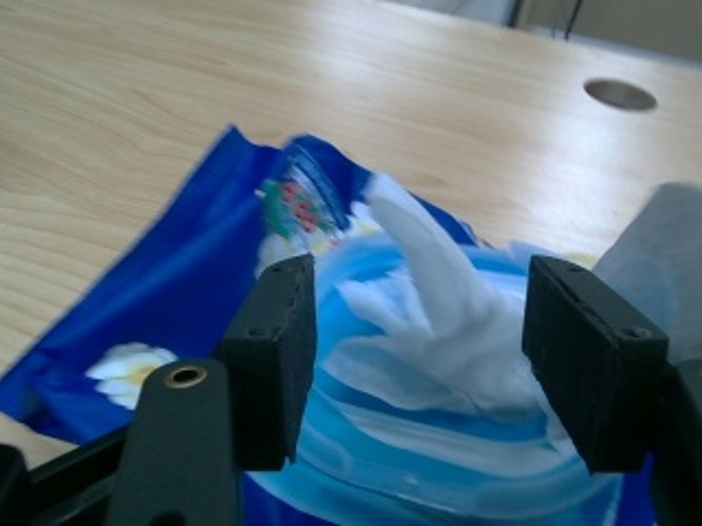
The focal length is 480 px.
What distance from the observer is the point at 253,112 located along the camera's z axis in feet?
0.897

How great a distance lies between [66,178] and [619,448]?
0.237 metres

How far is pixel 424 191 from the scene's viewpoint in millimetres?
228

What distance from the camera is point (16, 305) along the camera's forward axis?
17.1 cm

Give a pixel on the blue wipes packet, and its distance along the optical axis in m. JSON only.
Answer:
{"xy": [172, 318], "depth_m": 0.126}

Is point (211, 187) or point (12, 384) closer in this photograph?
point (12, 384)

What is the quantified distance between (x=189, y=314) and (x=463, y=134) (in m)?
0.199

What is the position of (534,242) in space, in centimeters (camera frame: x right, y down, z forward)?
(8.1, -0.9, 20.6)

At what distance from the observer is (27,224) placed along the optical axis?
0.200m

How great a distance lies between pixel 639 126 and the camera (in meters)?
0.288

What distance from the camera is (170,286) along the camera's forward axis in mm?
128

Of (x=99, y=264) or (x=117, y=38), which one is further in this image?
(x=117, y=38)

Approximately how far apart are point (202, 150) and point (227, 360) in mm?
194

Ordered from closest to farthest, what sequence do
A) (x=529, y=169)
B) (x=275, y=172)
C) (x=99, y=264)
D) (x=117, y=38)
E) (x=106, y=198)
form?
1. (x=275, y=172)
2. (x=99, y=264)
3. (x=106, y=198)
4. (x=529, y=169)
5. (x=117, y=38)

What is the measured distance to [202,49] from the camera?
12.97 inches

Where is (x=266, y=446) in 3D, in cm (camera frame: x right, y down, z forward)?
(-1.3, 2.8, 7.4)

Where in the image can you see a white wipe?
(435, 296)

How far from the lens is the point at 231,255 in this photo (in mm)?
137

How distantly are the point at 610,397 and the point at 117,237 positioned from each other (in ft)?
0.612
